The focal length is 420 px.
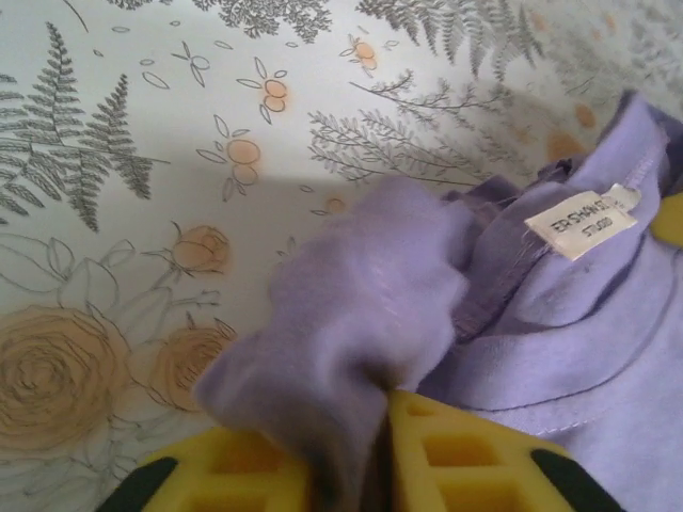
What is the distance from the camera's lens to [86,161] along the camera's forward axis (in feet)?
0.447

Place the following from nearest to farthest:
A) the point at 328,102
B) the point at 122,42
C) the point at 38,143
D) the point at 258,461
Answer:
the point at 258,461, the point at 38,143, the point at 122,42, the point at 328,102

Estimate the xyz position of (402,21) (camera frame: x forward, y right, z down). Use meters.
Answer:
(0.235, 0.033, -0.134)

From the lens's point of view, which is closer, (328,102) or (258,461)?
(258,461)

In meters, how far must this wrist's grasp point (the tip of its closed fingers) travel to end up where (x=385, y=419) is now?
0.019

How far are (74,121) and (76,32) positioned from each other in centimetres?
3.7

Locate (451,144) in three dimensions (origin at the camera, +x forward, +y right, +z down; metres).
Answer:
(0.220, 0.057, -0.060)

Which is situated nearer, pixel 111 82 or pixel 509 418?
pixel 509 418

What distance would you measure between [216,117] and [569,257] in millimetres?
135

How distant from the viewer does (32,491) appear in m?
0.106

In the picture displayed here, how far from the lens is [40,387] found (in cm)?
11.3

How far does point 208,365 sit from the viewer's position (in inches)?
5.24

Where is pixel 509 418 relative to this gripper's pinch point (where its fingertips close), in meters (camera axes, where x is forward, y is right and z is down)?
(0.024, 0.045, 0.012)

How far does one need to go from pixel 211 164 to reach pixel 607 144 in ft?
0.486

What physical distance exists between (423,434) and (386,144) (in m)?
0.154

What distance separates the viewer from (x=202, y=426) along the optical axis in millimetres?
127

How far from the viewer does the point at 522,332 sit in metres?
0.119

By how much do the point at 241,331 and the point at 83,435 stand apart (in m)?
0.052

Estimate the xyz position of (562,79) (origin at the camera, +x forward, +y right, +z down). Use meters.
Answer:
(0.298, 0.158, -0.128)

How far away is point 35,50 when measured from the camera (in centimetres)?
14.0

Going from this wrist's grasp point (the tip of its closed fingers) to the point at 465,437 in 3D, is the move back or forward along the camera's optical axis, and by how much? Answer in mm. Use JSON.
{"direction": "back", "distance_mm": 23}

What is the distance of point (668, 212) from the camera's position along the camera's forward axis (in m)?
0.155

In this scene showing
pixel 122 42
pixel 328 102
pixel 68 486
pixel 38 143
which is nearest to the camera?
pixel 68 486

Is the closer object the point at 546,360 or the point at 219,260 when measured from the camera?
the point at 546,360

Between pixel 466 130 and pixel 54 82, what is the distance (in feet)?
0.621

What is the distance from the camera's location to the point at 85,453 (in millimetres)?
113

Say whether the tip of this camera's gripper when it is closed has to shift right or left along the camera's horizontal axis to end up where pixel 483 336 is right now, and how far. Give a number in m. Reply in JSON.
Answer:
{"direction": "right", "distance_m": 0.039}
